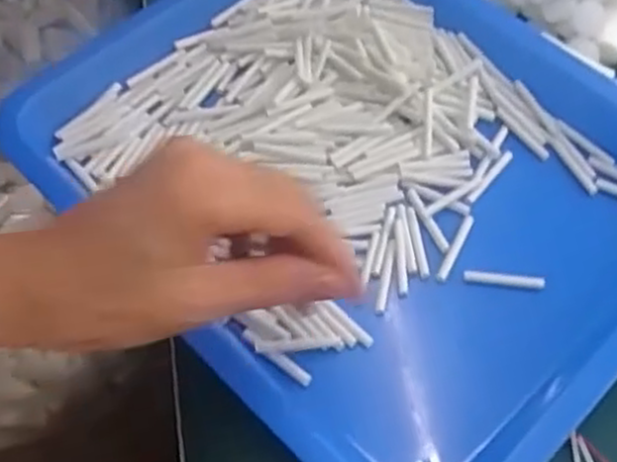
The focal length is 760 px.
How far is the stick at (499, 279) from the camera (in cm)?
38.4
